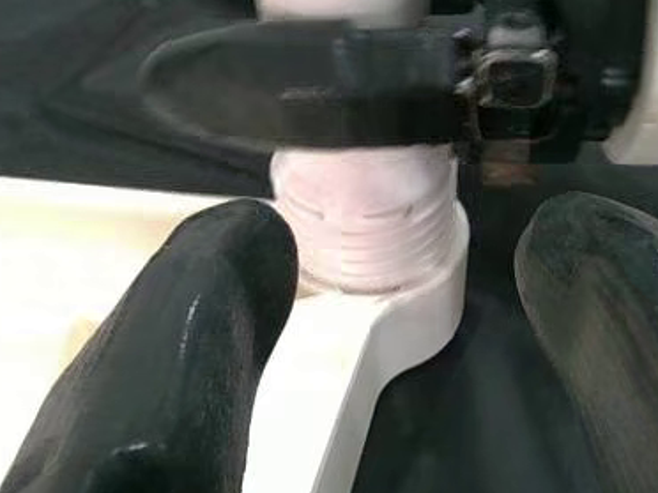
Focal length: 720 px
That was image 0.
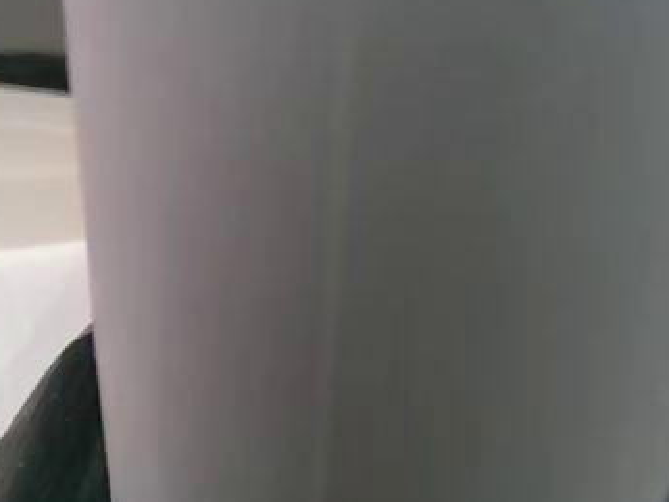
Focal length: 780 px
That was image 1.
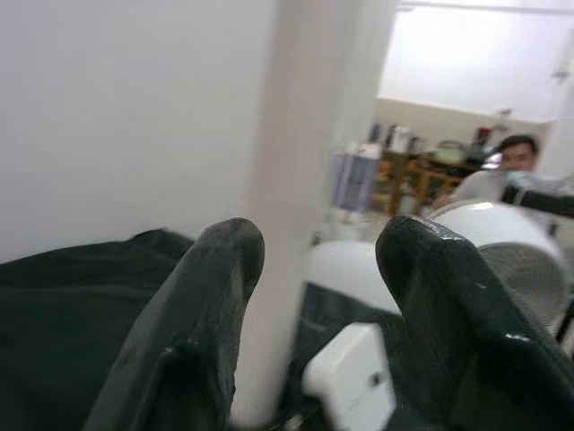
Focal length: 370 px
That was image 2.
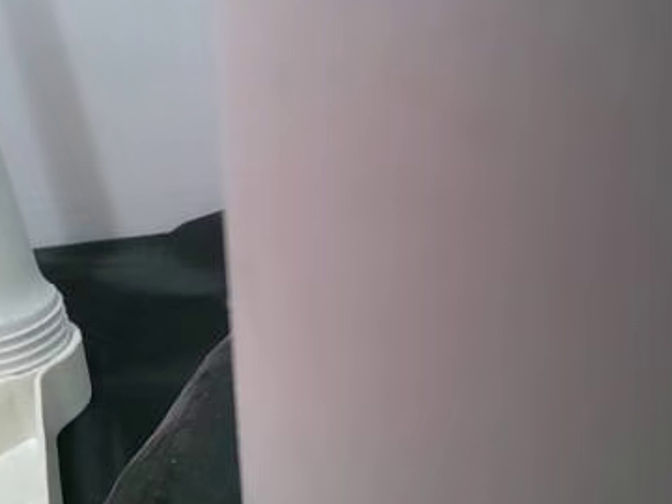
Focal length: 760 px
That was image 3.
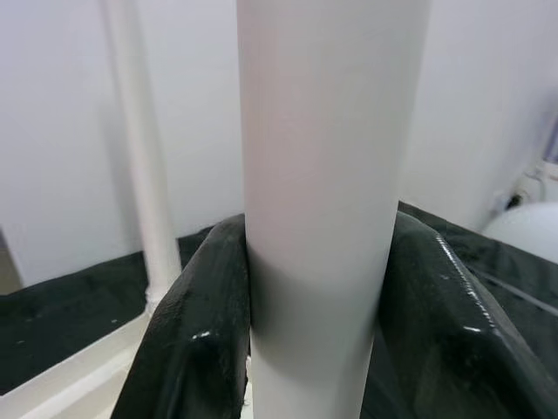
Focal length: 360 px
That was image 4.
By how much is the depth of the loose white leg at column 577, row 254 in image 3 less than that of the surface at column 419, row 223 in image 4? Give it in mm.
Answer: 26 mm.
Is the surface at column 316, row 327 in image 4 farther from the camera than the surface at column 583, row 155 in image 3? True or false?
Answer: True.
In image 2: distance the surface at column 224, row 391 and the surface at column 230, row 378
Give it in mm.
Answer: Around 4 mm.
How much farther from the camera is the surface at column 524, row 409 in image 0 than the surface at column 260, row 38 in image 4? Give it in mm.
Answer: 141 mm.
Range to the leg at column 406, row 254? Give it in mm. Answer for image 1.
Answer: Around 52 mm.
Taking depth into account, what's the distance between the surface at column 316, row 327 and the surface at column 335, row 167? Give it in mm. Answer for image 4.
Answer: Around 34 mm.
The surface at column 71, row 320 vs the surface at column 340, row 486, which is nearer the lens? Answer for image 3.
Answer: The surface at column 340, row 486.
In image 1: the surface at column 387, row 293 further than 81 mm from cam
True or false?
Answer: False.
